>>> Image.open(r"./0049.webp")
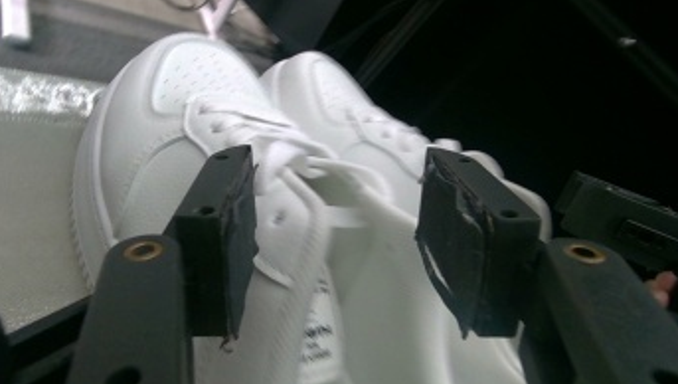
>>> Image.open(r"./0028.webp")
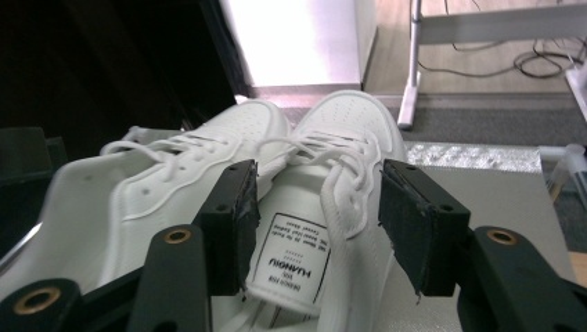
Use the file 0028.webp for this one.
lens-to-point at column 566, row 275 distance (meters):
0.179
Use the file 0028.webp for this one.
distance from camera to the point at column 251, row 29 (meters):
1.634
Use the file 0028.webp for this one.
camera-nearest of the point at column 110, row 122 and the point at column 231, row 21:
point at column 110, row 122
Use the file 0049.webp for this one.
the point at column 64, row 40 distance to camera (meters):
1.333
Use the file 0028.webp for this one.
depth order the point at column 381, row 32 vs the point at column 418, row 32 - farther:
point at column 381, row 32
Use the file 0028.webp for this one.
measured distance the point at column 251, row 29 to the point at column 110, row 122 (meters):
0.858
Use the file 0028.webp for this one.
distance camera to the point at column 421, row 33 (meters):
1.591
